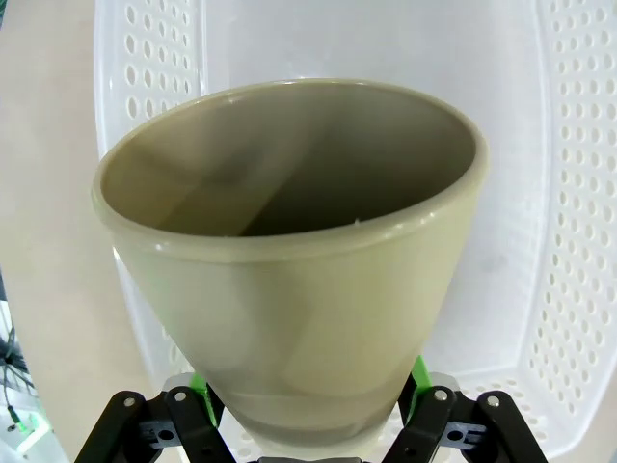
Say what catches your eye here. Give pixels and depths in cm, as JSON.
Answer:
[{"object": "cup", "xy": [290, 261], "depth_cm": 4.7}, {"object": "basket", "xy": [569, 193], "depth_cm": 15.3}]

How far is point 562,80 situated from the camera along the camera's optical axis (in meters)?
0.143

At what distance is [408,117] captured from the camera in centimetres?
9.3

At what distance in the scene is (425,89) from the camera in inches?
6.48

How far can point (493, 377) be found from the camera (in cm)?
20.2

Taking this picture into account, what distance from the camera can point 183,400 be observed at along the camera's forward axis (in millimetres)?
93

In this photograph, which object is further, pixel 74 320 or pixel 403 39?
pixel 74 320

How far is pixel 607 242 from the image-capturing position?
0.123 metres

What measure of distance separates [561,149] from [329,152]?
14.5 centimetres

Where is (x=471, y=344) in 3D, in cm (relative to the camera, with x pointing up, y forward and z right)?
(-6.3, 19.7, 10.1)

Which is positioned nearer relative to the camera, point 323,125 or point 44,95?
point 323,125

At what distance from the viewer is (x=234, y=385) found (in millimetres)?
77

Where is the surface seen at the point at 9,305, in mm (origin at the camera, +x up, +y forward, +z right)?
(-51, 207, -246)

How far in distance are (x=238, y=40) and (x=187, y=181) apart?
10.8 centimetres

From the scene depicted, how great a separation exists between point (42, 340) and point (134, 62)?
23.2 centimetres

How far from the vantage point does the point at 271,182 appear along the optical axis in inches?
4.58

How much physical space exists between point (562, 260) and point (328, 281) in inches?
7.05

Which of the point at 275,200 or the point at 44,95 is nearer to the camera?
the point at 275,200
